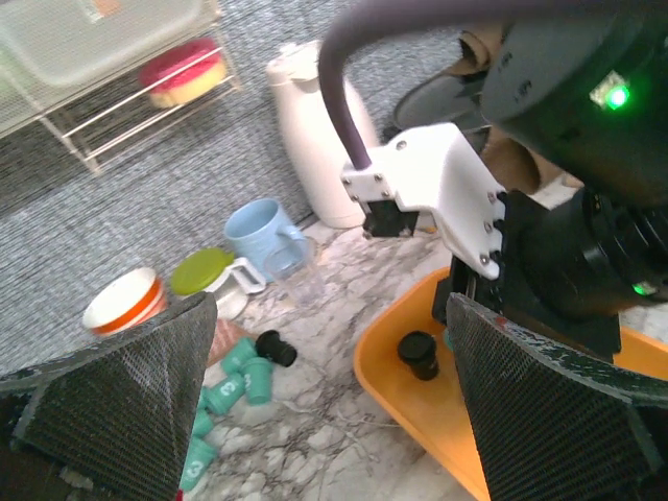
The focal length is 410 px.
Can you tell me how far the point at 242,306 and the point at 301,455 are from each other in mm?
241

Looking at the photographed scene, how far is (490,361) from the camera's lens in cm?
10.8

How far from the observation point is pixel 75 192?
0.562 meters

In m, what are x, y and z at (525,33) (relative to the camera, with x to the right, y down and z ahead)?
(0.065, -0.074, 0.136)

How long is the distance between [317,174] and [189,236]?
24.2 centimetres

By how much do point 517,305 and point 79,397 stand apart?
0.561 feet

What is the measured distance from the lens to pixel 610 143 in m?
0.115

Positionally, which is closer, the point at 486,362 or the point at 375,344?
the point at 486,362

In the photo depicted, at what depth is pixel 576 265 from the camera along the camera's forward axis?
0.574 ft

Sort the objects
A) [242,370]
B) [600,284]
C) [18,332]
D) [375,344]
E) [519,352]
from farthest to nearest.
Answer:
[18,332] > [242,370] > [375,344] > [600,284] > [519,352]

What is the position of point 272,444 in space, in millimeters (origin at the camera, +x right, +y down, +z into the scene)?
(-60, 190, 403)

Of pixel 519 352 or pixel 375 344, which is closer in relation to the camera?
pixel 519 352

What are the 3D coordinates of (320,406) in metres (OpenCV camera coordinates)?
(-0.013, 0.157, 0.415)

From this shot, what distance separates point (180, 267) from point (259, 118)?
264mm

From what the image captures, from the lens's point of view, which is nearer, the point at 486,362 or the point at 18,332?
the point at 486,362

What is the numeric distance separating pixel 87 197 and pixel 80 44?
0.260 metres

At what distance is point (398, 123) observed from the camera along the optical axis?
2.189 ft

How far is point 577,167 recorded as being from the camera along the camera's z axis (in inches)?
5.03

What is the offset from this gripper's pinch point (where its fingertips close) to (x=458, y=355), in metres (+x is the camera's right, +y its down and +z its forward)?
(0.048, 0.017, -0.013)

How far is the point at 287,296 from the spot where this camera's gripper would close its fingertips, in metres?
0.420

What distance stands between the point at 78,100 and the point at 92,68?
16.9cm

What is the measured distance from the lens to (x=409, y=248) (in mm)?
545

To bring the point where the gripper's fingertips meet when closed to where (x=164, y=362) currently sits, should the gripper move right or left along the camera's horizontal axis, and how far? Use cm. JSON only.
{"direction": "left", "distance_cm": 3.8}

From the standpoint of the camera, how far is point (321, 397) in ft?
1.388

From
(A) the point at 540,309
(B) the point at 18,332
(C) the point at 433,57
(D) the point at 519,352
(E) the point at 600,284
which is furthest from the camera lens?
(C) the point at 433,57

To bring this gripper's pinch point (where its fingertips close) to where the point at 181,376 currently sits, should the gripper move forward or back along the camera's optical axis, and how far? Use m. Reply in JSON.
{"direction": "back", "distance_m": 0.032}

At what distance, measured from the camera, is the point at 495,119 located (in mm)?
132
